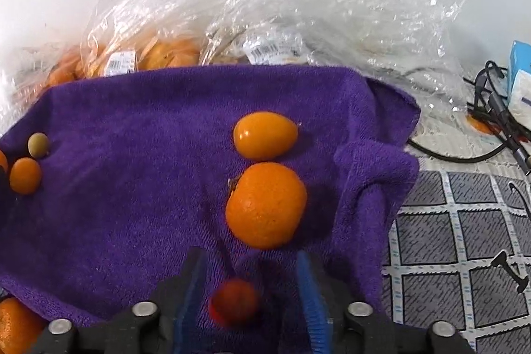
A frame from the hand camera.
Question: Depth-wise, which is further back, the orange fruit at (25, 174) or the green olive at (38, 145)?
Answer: the green olive

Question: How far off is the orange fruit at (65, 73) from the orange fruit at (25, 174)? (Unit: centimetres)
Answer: 21 centimeters

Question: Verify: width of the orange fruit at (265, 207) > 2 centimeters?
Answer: yes

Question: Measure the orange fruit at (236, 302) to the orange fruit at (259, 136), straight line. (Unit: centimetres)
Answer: 10 centimeters

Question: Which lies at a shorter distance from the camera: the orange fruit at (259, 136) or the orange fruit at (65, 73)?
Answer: the orange fruit at (259, 136)

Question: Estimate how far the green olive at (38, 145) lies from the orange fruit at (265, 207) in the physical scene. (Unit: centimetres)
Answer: 24 centimeters

